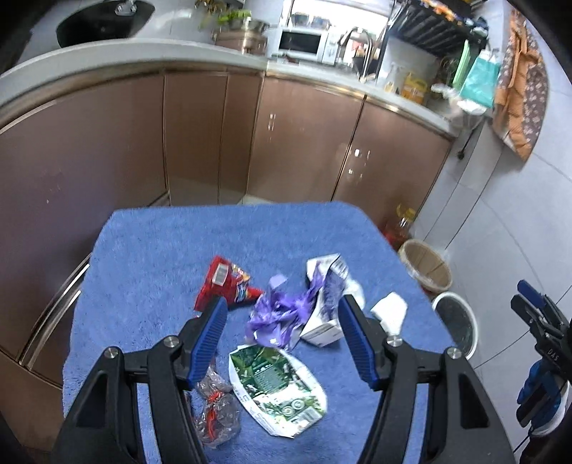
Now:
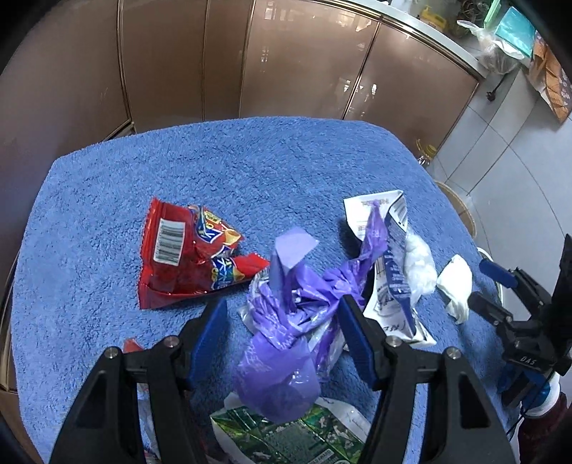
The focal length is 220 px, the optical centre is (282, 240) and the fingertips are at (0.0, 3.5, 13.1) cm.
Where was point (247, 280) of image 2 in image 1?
[253, 298]
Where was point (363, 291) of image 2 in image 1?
[312, 307]
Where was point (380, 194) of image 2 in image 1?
[327, 256]
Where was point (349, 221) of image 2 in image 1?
[307, 272]
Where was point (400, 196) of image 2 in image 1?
[338, 257]
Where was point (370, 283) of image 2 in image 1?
[315, 303]
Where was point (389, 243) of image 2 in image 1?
[329, 283]
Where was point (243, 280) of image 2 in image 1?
[251, 298]
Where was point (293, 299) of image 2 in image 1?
[275, 305]
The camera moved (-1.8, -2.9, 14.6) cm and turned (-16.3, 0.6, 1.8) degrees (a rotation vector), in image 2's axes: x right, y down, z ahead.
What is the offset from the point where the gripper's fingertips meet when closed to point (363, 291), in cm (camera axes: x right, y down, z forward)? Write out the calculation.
Same point in image 1: (312, 307)
Lens distortion: small
Without the rotation = (312, 307) rotated by (16.3, -0.6, -1.8) degrees = (309, 242)
Parallax in x = 309 - 363 = -54 px
Pixels from centre = 309 - 282 = 27 px
Depth = (focal length * move right - pixels from centre * move ahead) / parallax = (220 * (-1.8) - 27 * 14.6) / (-54) = (-396 - 394.2) / (-54) = -790.2 / (-54) = 14.6 cm
Right of the camera: about 5.8 cm
Down from the camera: about 3.6 cm
Offset = (right, down, depth) - fingertips = (5.8, 3.6, 14.6) - (0.0, 3.5, 13.1) = (5.8, 0.1, 1.5) cm
Is that point where the fingertips would close? no
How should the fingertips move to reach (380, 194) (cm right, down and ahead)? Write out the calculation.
Same point in image 1: (327, 256)
Lens distortion: too large to triangulate
Estimated depth: about 16.1 cm
Right of the camera: about 7.9 cm
Down from the camera: about -3.7 cm
Offset = (right, down, depth) - fingertips = (7.9, -3.7, 16.1) - (0.0, 3.5, 13.1) = (7.9, -7.2, 3.0) cm
Is that point where the fingertips would close? no
